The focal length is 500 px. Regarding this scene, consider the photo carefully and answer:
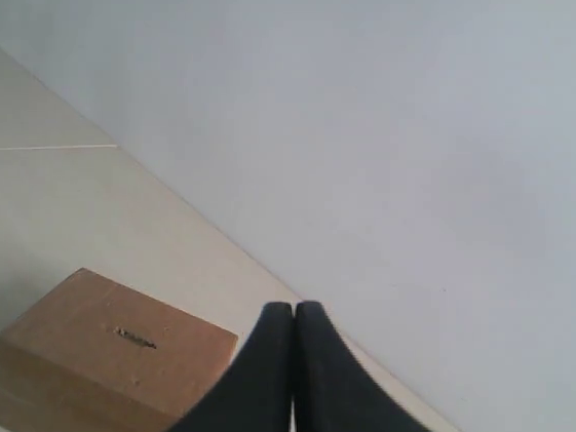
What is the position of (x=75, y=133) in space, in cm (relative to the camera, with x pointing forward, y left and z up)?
(103.5, 43.3, 16.8)

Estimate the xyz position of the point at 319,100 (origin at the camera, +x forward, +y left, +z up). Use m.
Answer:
(0.762, -0.048, 0.176)

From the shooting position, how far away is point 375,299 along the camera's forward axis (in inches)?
29.99

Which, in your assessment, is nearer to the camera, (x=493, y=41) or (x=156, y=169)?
(x=493, y=41)

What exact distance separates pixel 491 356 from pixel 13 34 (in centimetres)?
127.6

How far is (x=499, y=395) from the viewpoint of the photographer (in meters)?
0.674

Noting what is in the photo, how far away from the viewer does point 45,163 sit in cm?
90.0

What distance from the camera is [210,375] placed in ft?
1.630

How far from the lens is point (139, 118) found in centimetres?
101.6

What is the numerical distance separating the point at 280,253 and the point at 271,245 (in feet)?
0.074

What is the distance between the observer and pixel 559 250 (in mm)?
603

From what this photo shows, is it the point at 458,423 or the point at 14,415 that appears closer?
the point at 14,415

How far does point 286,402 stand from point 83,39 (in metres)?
1.164

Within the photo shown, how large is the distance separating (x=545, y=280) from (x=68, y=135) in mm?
882

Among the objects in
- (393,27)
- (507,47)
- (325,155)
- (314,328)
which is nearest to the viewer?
(314,328)

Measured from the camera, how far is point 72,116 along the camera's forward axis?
1097 millimetres

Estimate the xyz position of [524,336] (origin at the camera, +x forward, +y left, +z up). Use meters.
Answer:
(0.644, -0.296, -0.150)

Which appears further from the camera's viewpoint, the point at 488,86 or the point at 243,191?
the point at 243,191

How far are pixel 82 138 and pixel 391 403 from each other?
106.2 cm

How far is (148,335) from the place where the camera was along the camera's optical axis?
51.1 centimetres

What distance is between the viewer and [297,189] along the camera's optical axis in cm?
81.0

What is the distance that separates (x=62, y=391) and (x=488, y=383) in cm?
51.9

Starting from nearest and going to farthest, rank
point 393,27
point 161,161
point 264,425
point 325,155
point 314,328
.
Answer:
point 264,425 → point 314,328 → point 393,27 → point 325,155 → point 161,161
